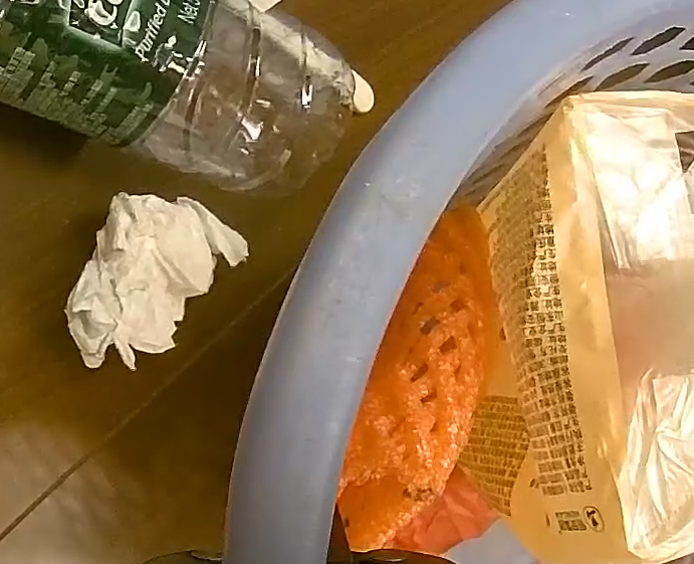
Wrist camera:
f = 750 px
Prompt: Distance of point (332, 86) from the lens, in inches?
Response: Approximately 9.2 inches.

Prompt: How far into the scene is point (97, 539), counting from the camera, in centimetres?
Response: Approximately 21.7 centimetres.

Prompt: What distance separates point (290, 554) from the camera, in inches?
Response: Approximately 3.2 inches.

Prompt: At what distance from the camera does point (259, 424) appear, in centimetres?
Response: Approximately 8.4 centimetres.

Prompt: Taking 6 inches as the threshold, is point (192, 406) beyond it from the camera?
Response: Yes.

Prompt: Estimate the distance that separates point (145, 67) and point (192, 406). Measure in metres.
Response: Approximately 0.112 metres.

